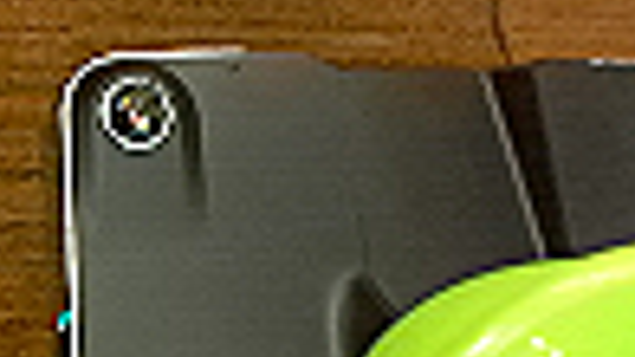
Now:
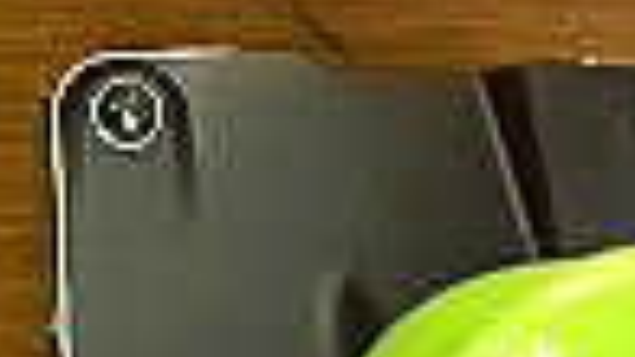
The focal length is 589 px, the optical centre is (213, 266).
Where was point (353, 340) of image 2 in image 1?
on the gripper
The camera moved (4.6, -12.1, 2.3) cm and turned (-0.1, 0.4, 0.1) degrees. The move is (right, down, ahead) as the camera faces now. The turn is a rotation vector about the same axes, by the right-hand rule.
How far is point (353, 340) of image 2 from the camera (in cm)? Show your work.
Match in image 1: it moves with the camera, so can't triangulate
Depth by eye ~ 44.1 cm
